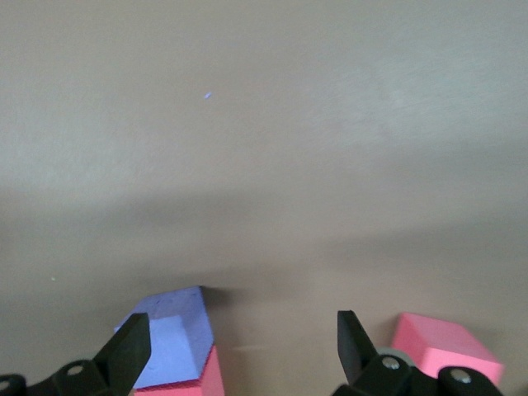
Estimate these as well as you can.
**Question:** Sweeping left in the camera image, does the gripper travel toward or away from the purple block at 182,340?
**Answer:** toward

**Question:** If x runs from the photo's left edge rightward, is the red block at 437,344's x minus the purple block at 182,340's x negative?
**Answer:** no

